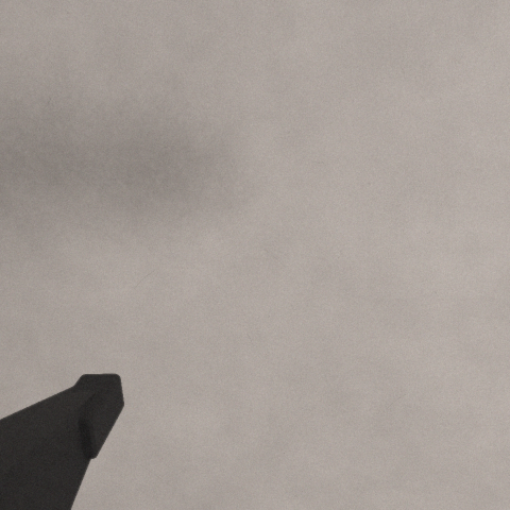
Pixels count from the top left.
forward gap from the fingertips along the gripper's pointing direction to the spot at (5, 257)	15.0 cm
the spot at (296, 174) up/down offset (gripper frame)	2.1 cm up
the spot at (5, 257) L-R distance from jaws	15.5 cm to the left
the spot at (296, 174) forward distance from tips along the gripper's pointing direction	14.8 cm
